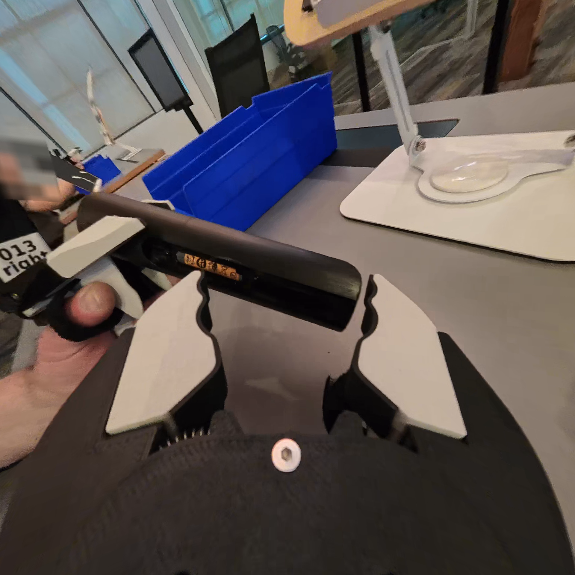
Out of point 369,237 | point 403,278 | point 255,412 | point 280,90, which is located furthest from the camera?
point 280,90

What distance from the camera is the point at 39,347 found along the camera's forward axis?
174 mm

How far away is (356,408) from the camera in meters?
0.074

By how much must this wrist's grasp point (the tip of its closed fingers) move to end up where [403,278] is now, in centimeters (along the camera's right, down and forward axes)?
(10.0, 0.1, 6.3)

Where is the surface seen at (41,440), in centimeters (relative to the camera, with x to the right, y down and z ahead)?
(-5.6, 3.5, 5.5)

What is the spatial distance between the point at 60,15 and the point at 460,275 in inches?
221.46

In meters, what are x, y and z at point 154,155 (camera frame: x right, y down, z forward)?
(-0.860, -0.854, 1.558)

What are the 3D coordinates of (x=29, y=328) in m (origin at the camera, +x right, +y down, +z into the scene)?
(-0.484, 0.078, 0.453)

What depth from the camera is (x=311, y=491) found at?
0.044 metres

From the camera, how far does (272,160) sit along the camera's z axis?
343 mm

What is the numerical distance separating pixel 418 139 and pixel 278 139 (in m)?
0.177

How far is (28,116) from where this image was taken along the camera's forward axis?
3310mm

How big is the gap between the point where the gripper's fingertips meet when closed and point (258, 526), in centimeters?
11.4

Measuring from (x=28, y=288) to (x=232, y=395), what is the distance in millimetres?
150

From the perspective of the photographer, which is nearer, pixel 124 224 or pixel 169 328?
pixel 169 328

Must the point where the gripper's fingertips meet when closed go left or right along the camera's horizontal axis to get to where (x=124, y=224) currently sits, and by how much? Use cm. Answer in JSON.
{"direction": "left", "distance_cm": 8.6}

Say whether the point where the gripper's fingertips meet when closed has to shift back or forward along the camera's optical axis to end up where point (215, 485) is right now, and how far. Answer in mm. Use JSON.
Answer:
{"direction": "back", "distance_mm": 99}

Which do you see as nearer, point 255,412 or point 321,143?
point 255,412

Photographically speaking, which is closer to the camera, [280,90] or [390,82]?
[390,82]

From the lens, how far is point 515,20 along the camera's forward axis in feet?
5.207

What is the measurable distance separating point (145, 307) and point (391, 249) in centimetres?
22.0

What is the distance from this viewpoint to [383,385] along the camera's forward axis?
6.8cm

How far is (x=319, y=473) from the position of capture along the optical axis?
4.7 cm

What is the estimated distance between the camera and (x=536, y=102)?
285 millimetres

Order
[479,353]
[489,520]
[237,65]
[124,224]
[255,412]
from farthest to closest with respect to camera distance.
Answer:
[237,65], [255,412], [479,353], [124,224], [489,520]

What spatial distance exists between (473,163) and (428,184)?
0.044 m

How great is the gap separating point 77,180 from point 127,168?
2.216 ft
